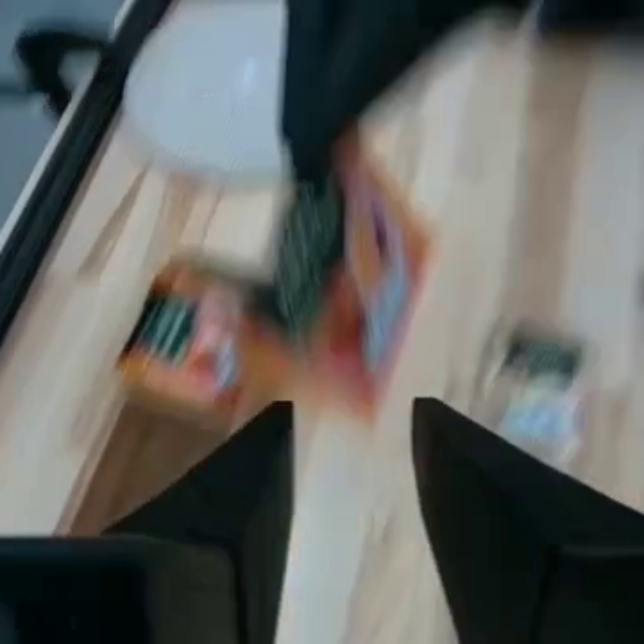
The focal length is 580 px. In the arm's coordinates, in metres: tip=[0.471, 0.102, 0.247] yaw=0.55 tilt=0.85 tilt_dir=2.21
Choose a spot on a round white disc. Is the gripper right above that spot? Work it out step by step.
Round white disc: pixel (208, 90)
Where the gripper would land: (367, 570)
Error right in the picture ≈ -0.108 m
Error up in the picture ≈ 0.349 m
Picture right, in the arm's axes = (cos(yaw), sin(yaw)) = (cos(0.55), sin(0.55)) = (0.853, 0.523)
Picture up, in the arm's axes = (-sin(yaw), cos(yaw)) = (-0.523, 0.853)
Move = error right × picture right + error up × picture up = -0.108 × (0.853, 0.523) + 0.349 × (-0.523, 0.853) = (-0.275, 0.241) m
Goal = tip + move = (0.471, 0.102) + (-0.275, 0.241) = (0.196, 0.343) m
Distance to move = √((-0.275)² + 0.241²) = 0.366 m
Lined up (within 0.02 m)? 0.366 ≥ 0.02, so no
